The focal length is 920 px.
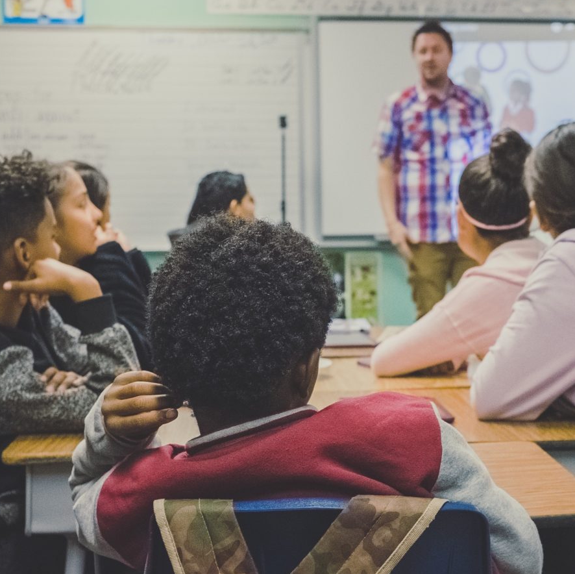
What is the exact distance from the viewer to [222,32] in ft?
14.1

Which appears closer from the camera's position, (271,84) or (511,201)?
(511,201)

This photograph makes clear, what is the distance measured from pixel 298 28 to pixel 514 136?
248 cm

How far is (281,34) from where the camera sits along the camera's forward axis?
4.35 meters

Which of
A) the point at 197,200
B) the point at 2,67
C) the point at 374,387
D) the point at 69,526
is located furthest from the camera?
the point at 2,67

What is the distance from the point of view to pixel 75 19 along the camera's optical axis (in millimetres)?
4213

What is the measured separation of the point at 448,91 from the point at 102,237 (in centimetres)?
246

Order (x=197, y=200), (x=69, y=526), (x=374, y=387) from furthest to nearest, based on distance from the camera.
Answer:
1. (x=197, y=200)
2. (x=374, y=387)
3. (x=69, y=526)

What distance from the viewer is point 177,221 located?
435 cm

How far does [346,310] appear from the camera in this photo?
4438 mm

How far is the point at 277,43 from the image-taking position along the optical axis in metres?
4.34

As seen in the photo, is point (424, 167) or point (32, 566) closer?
point (32, 566)

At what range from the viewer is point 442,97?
4262mm

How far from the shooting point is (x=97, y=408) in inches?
40.8

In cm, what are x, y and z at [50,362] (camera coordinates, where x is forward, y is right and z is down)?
(170, -44, 14)

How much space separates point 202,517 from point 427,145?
362 centimetres

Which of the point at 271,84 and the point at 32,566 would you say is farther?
the point at 271,84

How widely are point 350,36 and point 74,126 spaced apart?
1354mm

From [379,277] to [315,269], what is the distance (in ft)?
11.6

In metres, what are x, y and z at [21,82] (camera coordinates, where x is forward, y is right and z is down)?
(4.19, -1.21, -0.93)

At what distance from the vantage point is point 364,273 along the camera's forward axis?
4.46 meters

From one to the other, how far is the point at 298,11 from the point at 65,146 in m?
1.25

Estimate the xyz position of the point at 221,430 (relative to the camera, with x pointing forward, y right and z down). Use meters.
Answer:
(0.91, -0.07, 0.14)
